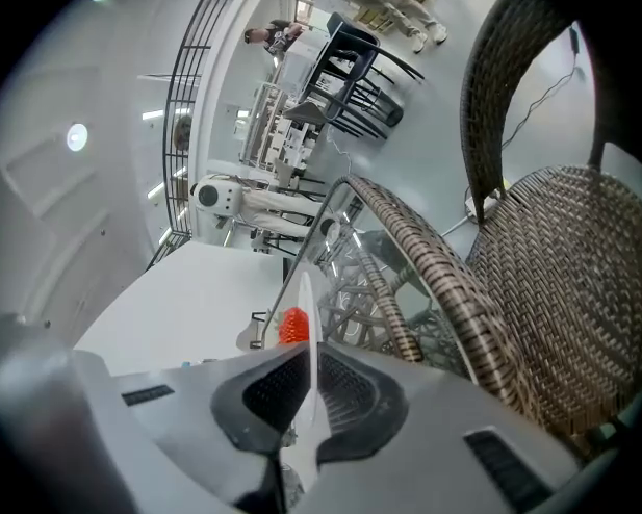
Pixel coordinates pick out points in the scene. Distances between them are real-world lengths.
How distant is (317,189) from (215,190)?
1.442m

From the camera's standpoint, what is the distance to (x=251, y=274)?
2.357 m

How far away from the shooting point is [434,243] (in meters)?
0.088

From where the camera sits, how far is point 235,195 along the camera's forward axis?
1.193 metres

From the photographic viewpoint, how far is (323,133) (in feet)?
8.549

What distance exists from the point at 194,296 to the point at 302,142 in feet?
11.430

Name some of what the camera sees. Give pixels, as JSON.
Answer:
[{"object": "strawberry", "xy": [292, 327]}]

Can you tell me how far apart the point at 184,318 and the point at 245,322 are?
740 millimetres

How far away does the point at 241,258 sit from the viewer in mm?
2501

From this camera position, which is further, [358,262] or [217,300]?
[217,300]

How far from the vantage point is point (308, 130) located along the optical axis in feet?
9.456

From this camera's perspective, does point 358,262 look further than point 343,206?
No

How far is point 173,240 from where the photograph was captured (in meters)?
3.411

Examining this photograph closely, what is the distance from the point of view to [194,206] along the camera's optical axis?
3.099 m

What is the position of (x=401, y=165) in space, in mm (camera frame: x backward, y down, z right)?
(-876, -587, 516)

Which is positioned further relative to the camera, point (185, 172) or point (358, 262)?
point (185, 172)

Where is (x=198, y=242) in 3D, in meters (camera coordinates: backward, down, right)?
(-2.327, -0.258, -2.143)

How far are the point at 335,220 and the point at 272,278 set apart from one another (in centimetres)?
244.0
